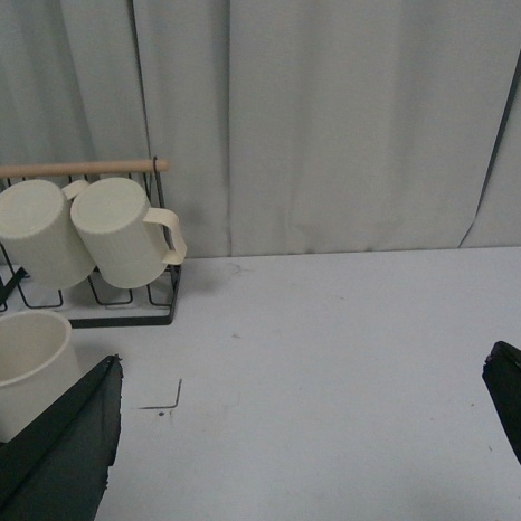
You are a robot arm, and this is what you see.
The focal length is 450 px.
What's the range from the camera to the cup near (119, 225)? 41.7 centimetres
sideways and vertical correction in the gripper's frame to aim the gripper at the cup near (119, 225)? left by 13.2 centimetres; down by 11.2 centimetres
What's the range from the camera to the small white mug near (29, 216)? 42.2 centimetres
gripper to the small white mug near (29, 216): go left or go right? left
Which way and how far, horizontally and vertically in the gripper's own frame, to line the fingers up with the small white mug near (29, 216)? left by 21.9 centimetres; down by 10.7 centimetres
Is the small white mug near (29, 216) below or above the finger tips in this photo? above
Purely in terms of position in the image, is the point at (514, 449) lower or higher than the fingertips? lower
